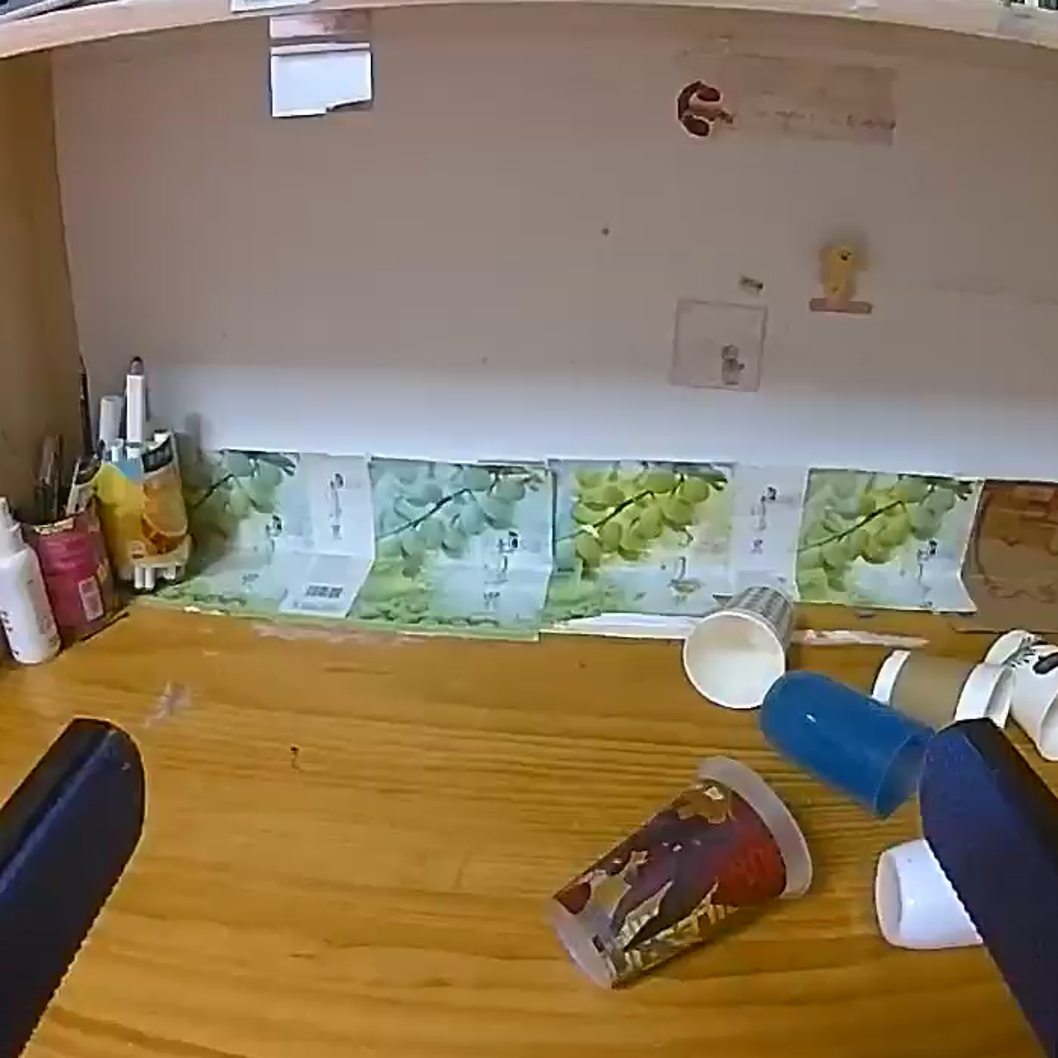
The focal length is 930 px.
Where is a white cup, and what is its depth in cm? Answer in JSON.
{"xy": [734, 653], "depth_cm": 61.8}
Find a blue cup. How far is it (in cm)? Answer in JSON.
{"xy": [852, 742], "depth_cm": 49.4}
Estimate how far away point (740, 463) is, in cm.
74.6
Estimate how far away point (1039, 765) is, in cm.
54.1
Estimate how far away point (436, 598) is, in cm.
75.4
